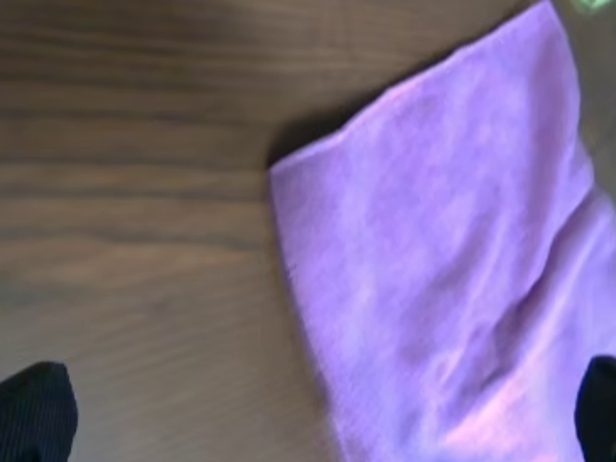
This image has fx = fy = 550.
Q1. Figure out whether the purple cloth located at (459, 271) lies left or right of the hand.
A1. right

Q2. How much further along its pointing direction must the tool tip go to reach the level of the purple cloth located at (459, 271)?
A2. 18.4 centimeters

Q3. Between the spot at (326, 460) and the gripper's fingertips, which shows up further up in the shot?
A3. the gripper's fingertips

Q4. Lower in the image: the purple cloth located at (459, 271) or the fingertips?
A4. the fingertips

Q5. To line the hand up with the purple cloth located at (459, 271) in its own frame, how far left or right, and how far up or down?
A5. right 8.0 centimeters, down 10.2 centimeters

